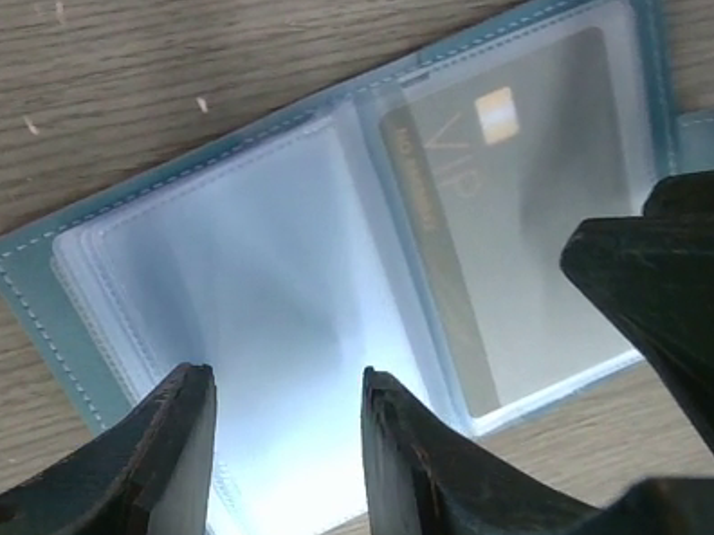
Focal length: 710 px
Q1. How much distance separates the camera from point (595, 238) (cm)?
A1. 14.6 cm or so.

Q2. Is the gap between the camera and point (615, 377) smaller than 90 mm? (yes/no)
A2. No.

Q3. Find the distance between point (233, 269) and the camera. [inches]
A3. Roughly 6.0 in from the viewpoint.

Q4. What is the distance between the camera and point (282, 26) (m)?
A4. I'd say 0.148 m.

